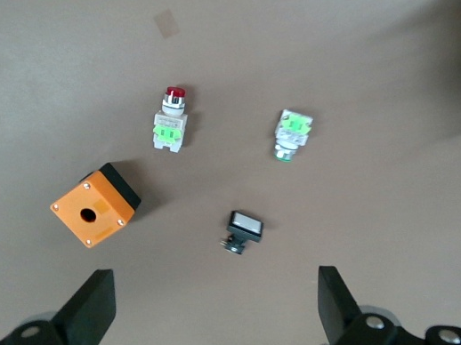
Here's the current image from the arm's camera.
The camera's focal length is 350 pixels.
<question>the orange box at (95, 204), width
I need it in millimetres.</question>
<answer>93 millimetres.</answer>
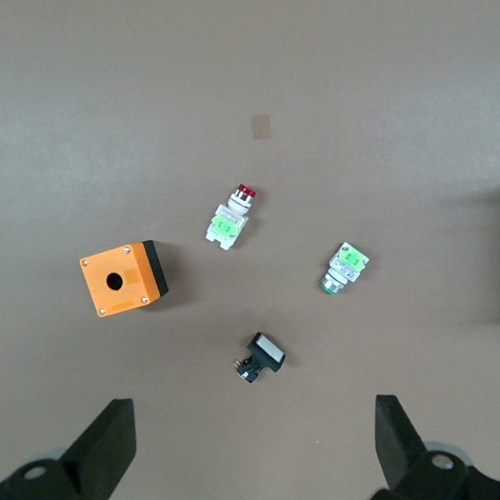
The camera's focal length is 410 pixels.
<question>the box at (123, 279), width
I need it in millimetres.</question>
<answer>86 millimetres.</answer>
